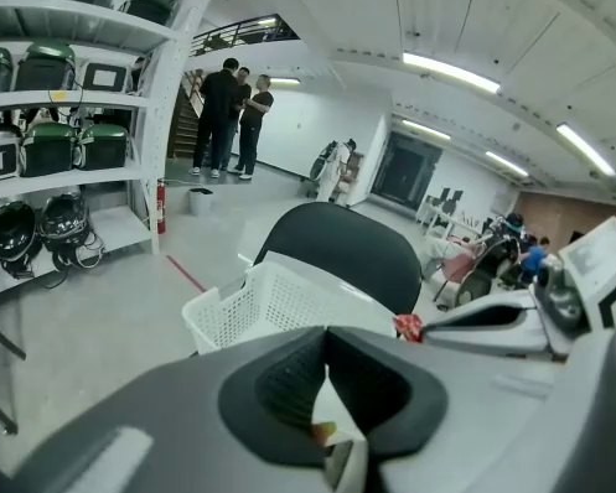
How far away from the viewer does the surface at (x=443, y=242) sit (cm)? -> approximately 176.3cm
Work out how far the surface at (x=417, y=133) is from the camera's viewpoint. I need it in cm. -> approximately 422.3cm
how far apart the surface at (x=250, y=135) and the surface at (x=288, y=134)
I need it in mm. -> approximately 2296mm
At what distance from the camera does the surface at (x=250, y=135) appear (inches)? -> approximately 96.8in
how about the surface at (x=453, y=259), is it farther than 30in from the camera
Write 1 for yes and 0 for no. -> 1
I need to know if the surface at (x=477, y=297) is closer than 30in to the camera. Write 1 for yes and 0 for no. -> 0
